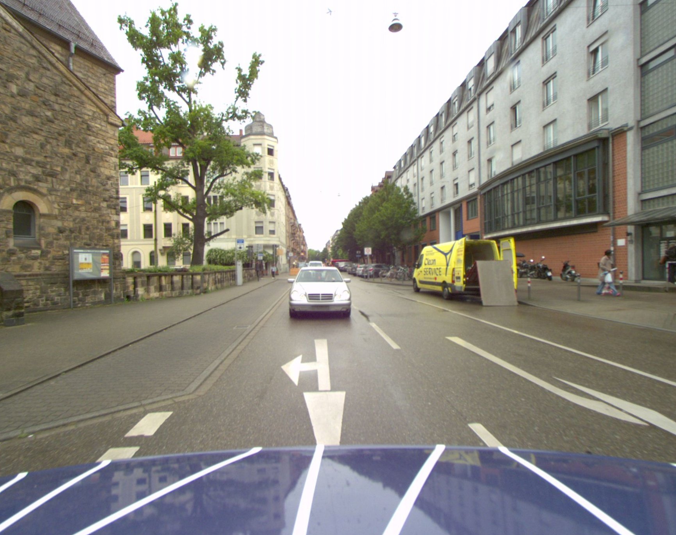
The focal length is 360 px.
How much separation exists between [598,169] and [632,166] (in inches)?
57.3

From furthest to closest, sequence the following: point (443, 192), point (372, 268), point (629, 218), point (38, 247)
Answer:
point (443, 192), point (372, 268), point (629, 218), point (38, 247)

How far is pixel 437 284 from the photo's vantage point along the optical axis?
16.1 metres

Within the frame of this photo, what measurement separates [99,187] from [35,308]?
4.52 m

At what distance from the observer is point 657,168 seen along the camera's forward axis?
16072 mm

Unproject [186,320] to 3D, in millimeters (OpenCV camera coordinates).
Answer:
(-4363, 1523, 9976)

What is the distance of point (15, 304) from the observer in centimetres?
797

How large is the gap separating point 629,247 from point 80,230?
2267cm

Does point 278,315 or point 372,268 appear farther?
point 372,268

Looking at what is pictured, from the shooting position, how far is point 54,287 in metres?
10.7

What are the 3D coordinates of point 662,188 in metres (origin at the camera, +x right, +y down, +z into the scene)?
(13.71, -3.35, 15.85)

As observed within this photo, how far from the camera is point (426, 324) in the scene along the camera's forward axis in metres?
9.55

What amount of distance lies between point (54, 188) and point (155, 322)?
572 cm

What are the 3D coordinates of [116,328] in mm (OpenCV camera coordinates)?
(-5520, 1514, 8583)

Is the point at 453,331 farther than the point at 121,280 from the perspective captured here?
No

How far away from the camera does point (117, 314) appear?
1076 centimetres

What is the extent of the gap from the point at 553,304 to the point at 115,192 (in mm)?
16320

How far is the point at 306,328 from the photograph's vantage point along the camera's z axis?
909 centimetres

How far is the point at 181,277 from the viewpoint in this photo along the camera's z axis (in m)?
15.6

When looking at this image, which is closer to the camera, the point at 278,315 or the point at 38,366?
the point at 38,366

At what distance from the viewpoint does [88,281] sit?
11.4m

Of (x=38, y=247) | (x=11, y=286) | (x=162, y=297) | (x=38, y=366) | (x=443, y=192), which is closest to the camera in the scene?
(x=38, y=366)

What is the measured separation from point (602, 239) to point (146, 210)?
48.3 metres
